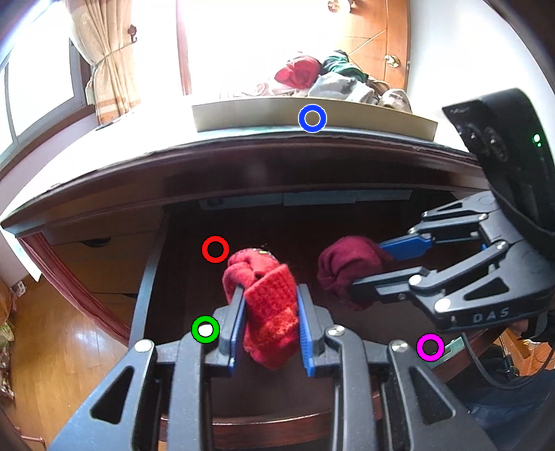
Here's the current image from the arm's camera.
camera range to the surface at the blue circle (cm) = 19
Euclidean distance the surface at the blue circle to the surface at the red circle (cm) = 20
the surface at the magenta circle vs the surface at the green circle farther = surface at the magenta circle
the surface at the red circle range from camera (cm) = 27
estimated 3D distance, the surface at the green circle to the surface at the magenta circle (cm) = 24
